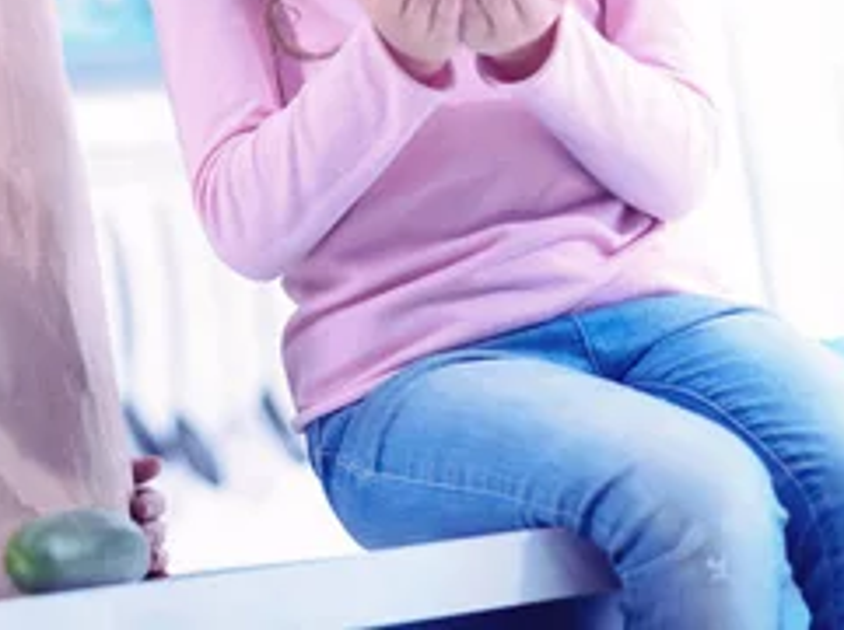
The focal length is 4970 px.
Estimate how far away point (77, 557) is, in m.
2.563
